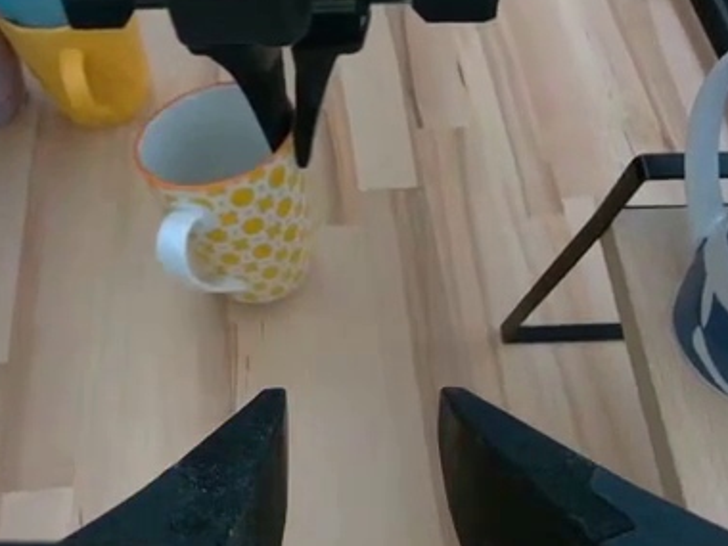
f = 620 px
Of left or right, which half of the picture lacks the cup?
right
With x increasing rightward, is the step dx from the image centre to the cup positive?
no
